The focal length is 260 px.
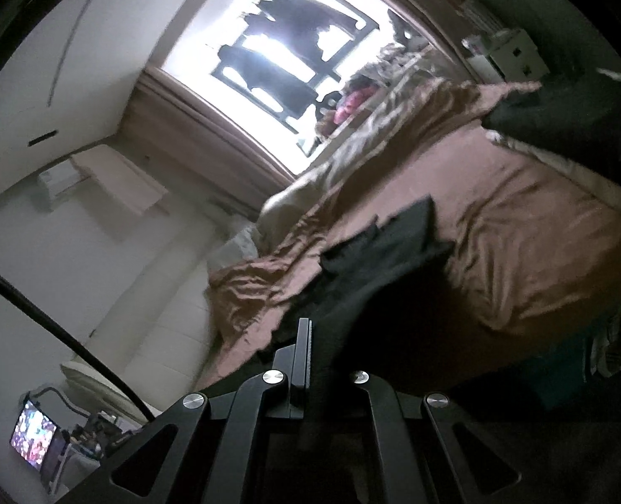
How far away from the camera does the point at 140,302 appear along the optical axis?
4.042ft

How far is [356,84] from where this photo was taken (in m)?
1.659

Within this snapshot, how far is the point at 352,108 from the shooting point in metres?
1.698

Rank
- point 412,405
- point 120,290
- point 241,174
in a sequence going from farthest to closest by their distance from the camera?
point 241,174 → point 120,290 → point 412,405

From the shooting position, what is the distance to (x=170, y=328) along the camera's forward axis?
120.9cm

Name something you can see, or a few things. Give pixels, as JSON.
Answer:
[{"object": "lit screen", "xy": [31, 438]}, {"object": "dark cushion", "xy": [568, 119]}, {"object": "black cable", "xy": [65, 337]}, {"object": "bed", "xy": [526, 236]}]

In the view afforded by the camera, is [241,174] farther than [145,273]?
Yes

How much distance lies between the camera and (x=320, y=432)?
2.51 inches

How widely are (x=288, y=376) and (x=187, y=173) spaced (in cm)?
227.5

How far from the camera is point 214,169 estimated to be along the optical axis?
1928mm

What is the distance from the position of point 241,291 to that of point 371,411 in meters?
1.192

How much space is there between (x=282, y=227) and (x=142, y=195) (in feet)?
3.661

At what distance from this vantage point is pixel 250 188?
1955mm

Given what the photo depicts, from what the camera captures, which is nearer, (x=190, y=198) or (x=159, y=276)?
(x=159, y=276)

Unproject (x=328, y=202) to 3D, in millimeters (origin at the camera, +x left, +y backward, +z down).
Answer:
(-75, -1082, -204)

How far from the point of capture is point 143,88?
5.158 ft

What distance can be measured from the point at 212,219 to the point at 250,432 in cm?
220.2

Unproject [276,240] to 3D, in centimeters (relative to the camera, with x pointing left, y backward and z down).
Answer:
(18.5, -143.0, -6.5)
